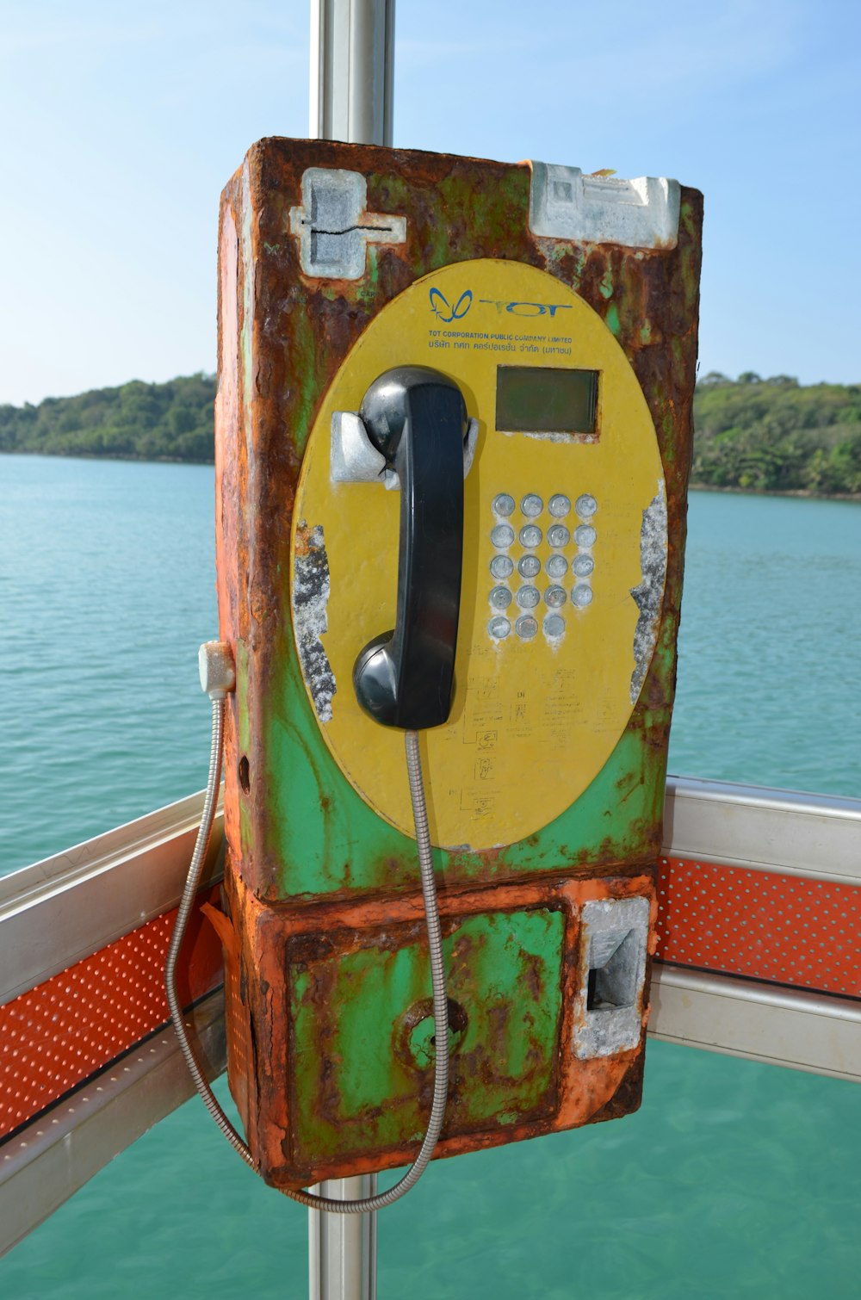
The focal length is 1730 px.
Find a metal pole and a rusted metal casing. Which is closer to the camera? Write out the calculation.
Metal pole: at (345, 119), depth ≈ 117.5 cm
Rusted metal casing: at (279, 732), depth ≈ 98.3 cm
Depths: 98.3 < 117.5
Answer: rusted metal casing
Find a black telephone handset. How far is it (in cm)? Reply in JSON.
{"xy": [425, 547], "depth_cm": 94.6}
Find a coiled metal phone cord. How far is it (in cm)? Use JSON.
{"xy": [437, 983], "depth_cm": 100.9}
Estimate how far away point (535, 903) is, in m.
1.07
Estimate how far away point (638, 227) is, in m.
1.01
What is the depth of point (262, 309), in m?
0.94
